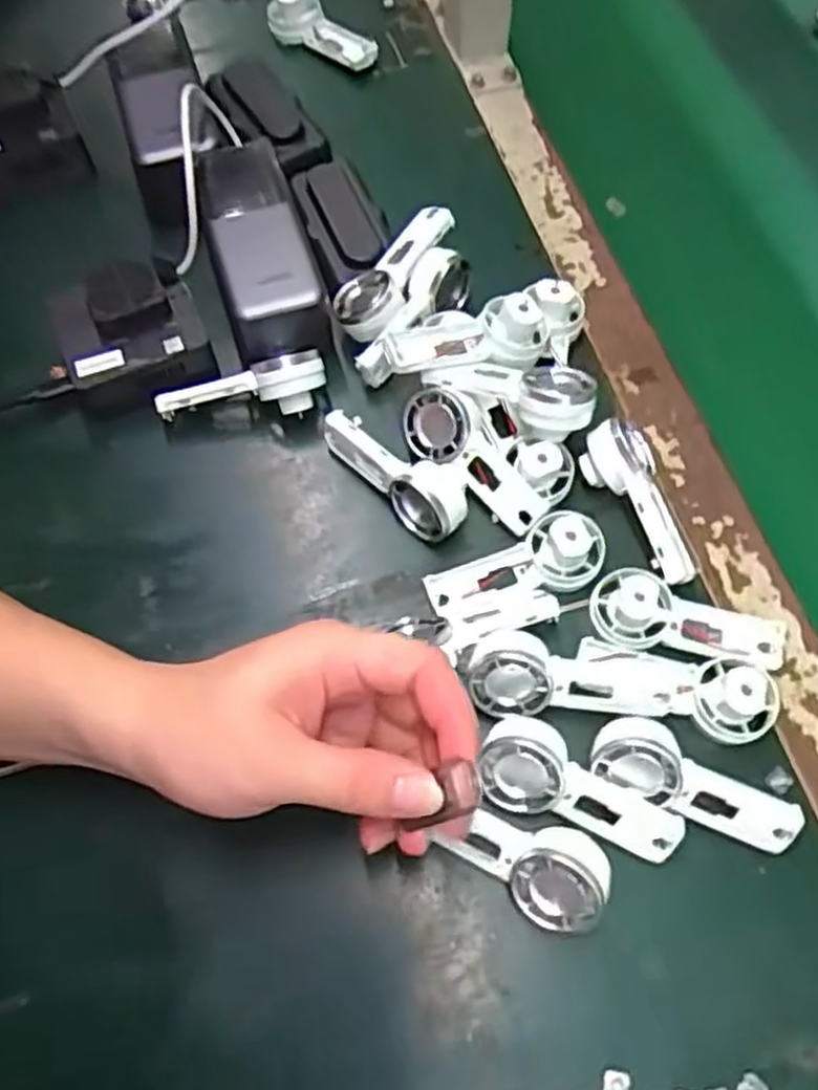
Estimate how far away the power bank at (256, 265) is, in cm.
48.2
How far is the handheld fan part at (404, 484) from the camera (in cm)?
43.5
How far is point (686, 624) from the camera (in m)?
0.387
